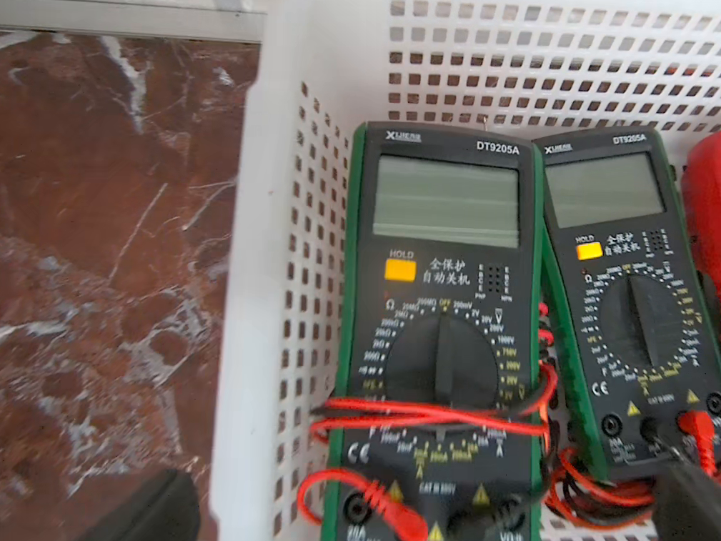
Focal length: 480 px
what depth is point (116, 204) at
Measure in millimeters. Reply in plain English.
In camera coordinates, point (116, 204) has a depth of 294 millimeters.
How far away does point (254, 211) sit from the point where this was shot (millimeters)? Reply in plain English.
The estimated depth of point (254, 211) from the camera is 180 millimeters.
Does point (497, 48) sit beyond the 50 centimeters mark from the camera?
No
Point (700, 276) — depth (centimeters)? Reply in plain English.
Measured from the camera, point (700, 276) is 24.9 centimeters away.
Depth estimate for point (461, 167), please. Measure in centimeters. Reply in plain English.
The camera sees point (461, 167) at a depth of 20.6 centimeters.
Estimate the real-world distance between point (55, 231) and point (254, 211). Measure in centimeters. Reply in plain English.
The estimated distance from point (254, 211) to point (55, 231) is 17.3 centimeters.
